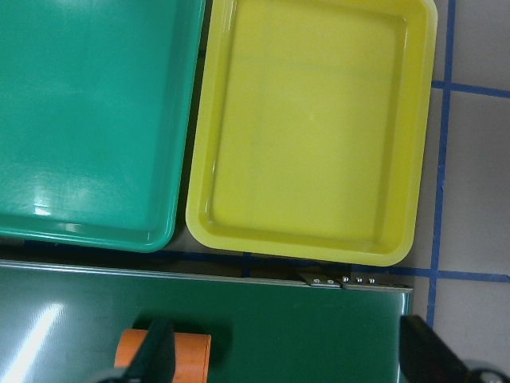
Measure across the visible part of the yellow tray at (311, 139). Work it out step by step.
Physical size ≈ 26.0 cm
Edge pixels: (200, 110), (424, 135)
Size in the image = √((424 − 200)² + (135 − 110)²) = 225 px
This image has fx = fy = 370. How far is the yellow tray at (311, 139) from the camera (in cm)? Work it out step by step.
Distance from the camera = focal length × physical size ÷ size in the image = 370 × 26.0 ÷ 225 = 42.8 cm
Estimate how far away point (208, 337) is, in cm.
35.9
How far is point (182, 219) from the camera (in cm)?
42.8
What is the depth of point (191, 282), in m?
0.364
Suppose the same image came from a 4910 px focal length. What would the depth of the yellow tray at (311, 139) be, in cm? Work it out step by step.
Distance from the camera = focal length × physical size ÷ size in the image = 4910 × 26.0 ÷ 225 = 567.4 cm
